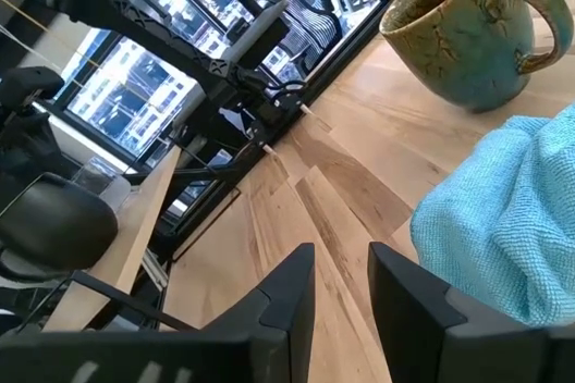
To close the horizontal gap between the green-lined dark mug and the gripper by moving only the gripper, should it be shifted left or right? right
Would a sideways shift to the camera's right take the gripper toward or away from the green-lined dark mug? toward
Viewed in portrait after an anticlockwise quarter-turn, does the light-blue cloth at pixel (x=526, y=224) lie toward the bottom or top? top
